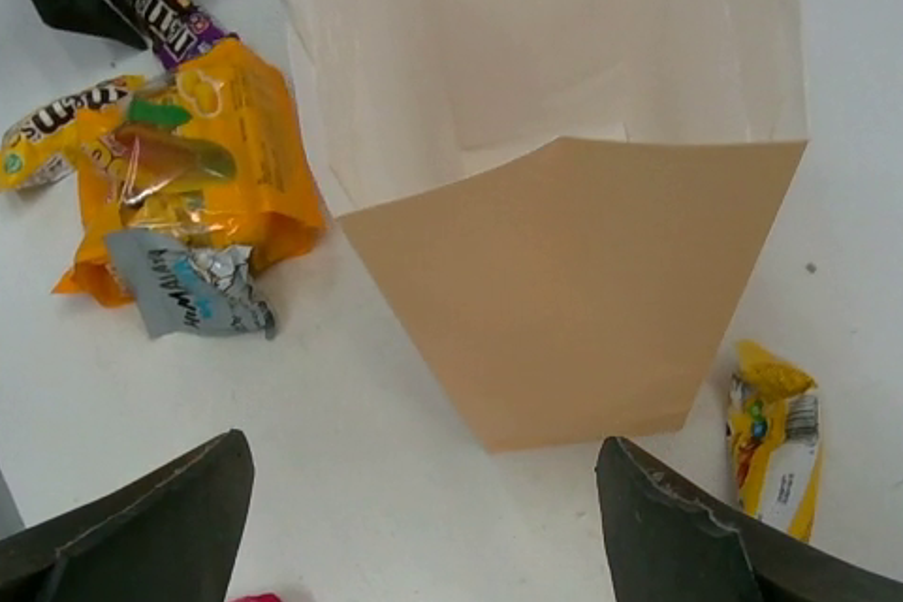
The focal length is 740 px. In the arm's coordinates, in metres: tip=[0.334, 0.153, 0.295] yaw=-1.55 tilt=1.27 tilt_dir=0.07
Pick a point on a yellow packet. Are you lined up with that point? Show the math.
Yellow packet: at (774, 427)
Where the gripper would land if lowered vertically: (513, 585)
Gap right in the picture ≈ 0.139 m
Gap up in the picture ≈ 0.075 m
Picture right, in the arm's axes = (cos(yaw), sin(yaw)) = (cos(-1.55), sin(-1.55)) = (0.021, -1.000)
Picture up, in the arm's axes = (-sin(yaw), cos(yaw)) = (1.000, 0.021)
Move = gap right · picture right + gap up · picture up = 0.139 · (0.021, -1.000) + 0.075 · (1.000, 0.021) = (0.078, -0.137) m
Target = tip + move = (0.334, 0.153) + (0.078, -0.137) = (0.412, 0.016) m
Distance to move = √(0.078² + (-0.137)²) = 0.158 m
Lined up (within 0.02 m)? 0.158 ≥ 0.02, so no
